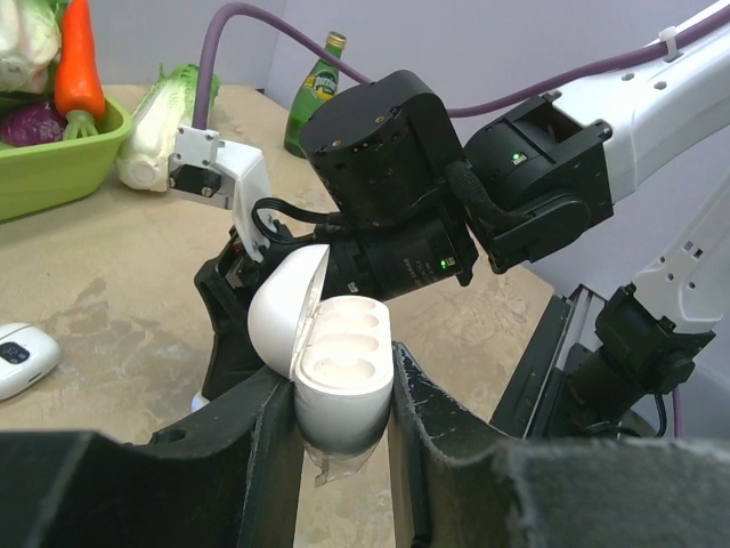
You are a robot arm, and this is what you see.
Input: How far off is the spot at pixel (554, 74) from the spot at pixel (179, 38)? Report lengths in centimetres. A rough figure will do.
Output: 59 centimetres or so.
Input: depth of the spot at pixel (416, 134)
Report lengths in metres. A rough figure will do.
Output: Close to 0.21 metres.
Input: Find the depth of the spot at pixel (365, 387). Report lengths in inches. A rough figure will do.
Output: About 4 inches.
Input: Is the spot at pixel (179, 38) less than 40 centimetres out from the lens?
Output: No
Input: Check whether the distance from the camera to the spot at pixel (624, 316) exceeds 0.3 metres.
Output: Yes
